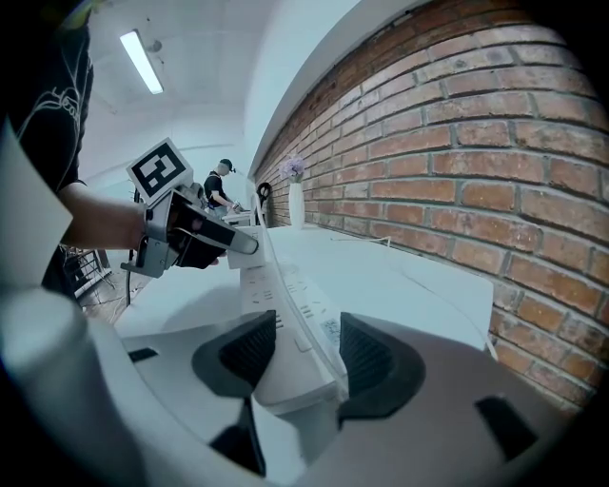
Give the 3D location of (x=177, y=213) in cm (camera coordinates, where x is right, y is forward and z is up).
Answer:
(-15.7, 14.0, 3.8)

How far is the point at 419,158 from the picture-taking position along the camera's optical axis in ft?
0.833

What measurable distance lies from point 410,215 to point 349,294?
272 millimetres

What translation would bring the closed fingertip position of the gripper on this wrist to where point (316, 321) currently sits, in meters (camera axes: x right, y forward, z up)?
(0.016, 0.008, -0.014)

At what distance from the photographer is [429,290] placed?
175 millimetres

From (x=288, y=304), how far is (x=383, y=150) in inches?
17.53

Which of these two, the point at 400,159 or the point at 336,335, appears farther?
the point at 400,159

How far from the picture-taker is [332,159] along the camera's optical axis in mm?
538

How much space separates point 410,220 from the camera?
0.311 metres

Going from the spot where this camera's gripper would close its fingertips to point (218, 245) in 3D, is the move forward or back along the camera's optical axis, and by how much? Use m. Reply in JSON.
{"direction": "forward", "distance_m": 0.060}

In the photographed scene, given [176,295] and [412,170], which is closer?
[176,295]

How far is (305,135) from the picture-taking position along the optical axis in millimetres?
685

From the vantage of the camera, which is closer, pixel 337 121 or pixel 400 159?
pixel 400 159

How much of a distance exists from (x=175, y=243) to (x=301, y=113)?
3.079ft

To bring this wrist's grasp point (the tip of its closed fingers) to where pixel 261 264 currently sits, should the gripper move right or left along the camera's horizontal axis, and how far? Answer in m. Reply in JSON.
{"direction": "left", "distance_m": 0.056}

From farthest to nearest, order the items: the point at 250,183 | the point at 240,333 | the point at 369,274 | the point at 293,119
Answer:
the point at 250,183, the point at 293,119, the point at 369,274, the point at 240,333

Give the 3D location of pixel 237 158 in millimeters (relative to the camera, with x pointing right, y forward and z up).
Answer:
(-1328, 2413, 1678)

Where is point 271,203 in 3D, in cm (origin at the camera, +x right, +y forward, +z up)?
(-38.2, 156.9, 46.5)

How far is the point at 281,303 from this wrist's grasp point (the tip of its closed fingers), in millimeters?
28

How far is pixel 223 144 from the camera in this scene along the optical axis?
2.215 metres

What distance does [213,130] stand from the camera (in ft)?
6.716

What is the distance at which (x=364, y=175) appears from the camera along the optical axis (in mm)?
414

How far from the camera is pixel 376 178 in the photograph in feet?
1.241

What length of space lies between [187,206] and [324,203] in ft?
1.896

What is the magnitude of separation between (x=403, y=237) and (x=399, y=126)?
0.295 meters

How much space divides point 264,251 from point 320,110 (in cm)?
72.3

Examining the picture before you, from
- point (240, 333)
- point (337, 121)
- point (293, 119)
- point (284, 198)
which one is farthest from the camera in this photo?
point (284, 198)
